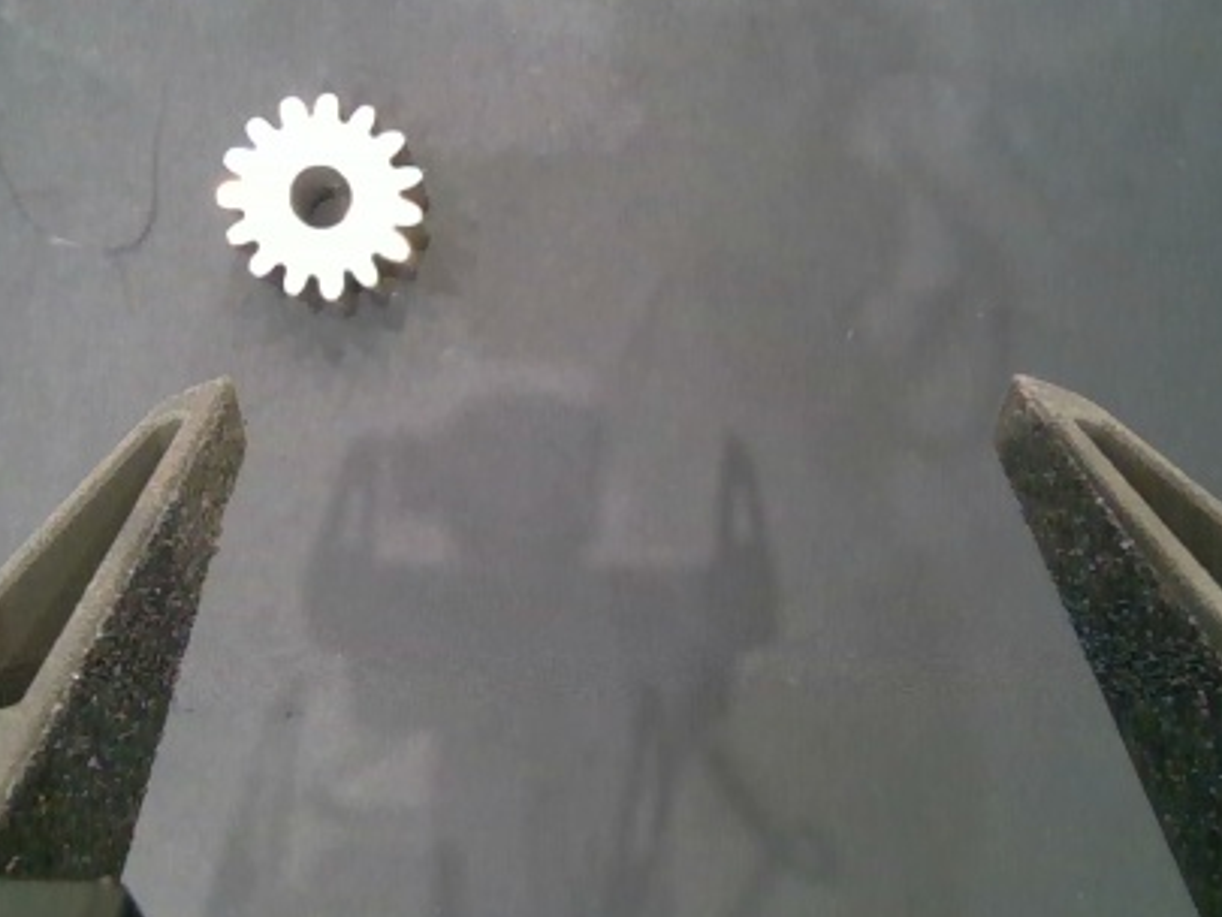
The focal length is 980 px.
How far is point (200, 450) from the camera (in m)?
0.112
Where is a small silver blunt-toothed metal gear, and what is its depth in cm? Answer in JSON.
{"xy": [318, 167], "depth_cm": 24.0}
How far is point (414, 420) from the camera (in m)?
0.274
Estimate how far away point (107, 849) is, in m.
0.088
